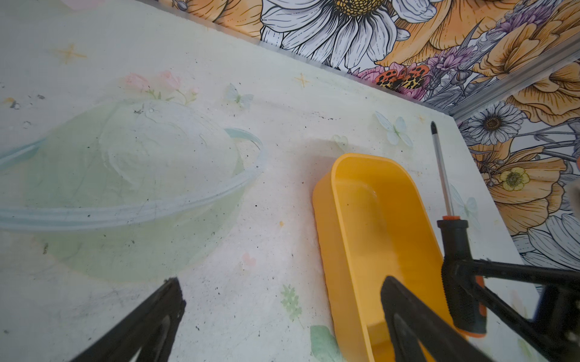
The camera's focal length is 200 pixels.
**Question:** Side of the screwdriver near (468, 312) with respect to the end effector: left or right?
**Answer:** Right, as far as I can tell.

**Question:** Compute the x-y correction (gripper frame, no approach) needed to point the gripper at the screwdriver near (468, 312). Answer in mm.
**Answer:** Move 172 mm to the right and 102 mm down.

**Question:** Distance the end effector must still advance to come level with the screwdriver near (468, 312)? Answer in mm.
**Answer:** About 51 mm along the axis.

